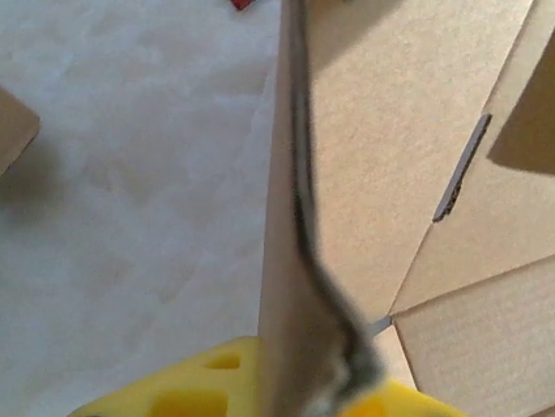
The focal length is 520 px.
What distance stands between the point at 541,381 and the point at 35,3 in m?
0.342

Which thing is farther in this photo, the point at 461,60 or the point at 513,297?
the point at 513,297

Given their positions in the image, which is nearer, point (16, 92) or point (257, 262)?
point (257, 262)

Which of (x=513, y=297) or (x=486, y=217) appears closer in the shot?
(x=486, y=217)

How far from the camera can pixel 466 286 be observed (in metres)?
0.202

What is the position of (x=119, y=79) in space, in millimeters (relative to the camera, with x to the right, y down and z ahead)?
(-89, -73, 283)

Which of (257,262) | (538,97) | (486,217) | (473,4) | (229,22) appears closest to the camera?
(473,4)

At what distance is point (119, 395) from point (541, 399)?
17.2 centimetres

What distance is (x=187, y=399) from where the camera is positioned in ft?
0.240

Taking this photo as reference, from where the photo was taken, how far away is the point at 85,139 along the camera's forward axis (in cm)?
26.1

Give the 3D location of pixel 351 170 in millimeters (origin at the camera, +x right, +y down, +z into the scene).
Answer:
(15, -8, 102)

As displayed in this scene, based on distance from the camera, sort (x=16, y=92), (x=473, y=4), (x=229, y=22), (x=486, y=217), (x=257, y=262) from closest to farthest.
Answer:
(x=473, y=4), (x=486, y=217), (x=257, y=262), (x=16, y=92), (x=229, y=22)

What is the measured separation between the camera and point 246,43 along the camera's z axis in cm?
30.0

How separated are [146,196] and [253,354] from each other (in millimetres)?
171

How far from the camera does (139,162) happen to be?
0.253 meters

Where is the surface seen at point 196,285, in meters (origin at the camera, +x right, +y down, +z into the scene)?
(-0.035, 0.033, 0.221)

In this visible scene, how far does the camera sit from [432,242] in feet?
0.495

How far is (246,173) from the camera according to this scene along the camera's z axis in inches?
9.89

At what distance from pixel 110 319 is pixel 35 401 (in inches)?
1.56

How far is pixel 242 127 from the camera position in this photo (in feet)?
0.872

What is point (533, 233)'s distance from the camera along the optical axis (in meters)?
0.180

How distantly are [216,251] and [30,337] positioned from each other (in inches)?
3.26

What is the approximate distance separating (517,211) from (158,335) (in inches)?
5.54
